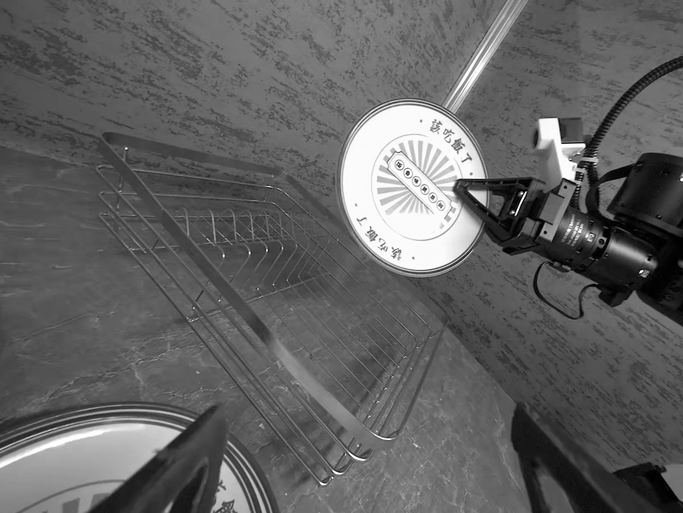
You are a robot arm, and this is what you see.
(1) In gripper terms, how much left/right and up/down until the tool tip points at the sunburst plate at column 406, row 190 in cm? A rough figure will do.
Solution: right by 4, up by 0
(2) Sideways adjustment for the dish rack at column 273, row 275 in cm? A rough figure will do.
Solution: left by 15
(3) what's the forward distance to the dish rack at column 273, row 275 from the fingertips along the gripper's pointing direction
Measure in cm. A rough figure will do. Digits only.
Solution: 36
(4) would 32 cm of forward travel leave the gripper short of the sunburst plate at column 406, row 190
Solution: no
